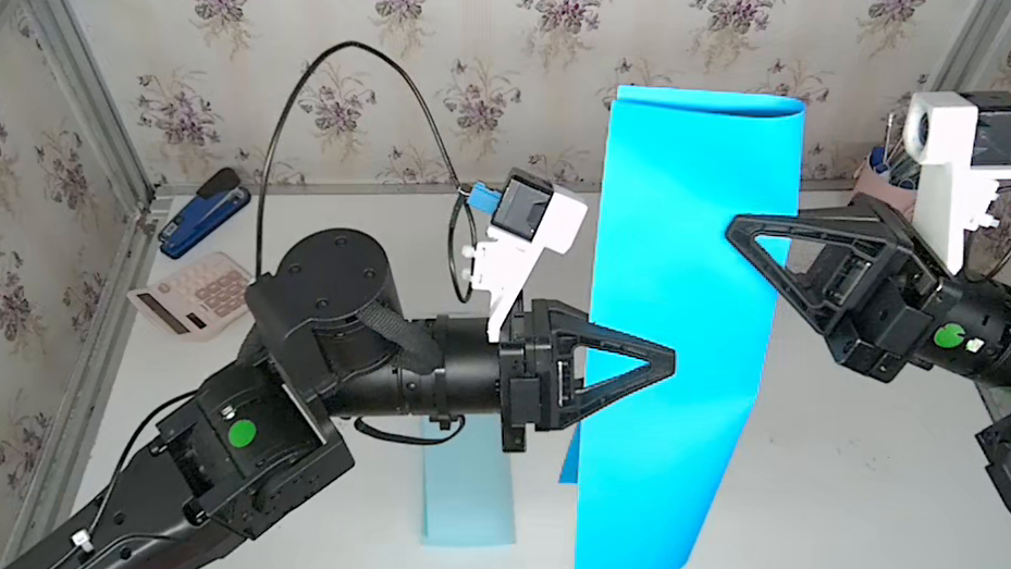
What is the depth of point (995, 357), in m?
0.426
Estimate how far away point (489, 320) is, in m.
0.437
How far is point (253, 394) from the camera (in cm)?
43.8
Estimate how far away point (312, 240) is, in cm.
40.7
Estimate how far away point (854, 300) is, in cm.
42.2
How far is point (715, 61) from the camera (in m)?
1.119
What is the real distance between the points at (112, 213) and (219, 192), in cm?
17.6
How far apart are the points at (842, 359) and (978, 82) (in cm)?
87.4
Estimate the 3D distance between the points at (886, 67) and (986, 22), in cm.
12.8
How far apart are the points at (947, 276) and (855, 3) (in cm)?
78.8
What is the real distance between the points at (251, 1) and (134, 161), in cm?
33.4
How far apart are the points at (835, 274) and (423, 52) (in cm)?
78.7
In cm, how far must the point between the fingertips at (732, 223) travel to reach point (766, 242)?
2.1
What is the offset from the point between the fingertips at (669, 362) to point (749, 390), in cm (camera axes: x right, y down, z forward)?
4.6, 1.6, -0.2
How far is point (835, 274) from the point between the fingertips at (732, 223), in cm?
6.0
